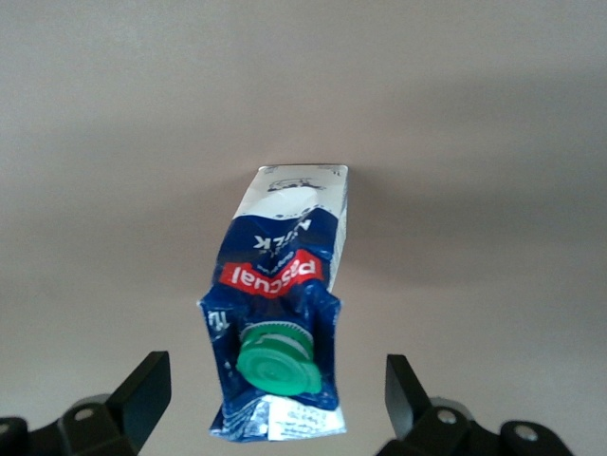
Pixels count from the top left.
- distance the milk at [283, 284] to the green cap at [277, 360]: 0.036 m
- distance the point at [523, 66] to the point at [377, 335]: 0.269 m
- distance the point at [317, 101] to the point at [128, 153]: 0.172 m
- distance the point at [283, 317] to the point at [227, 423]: 0.054 m
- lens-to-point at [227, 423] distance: 0.156 m
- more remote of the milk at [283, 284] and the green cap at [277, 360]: the milk
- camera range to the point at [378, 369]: 0.401 m
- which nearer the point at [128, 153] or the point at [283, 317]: the point at [283, 317]
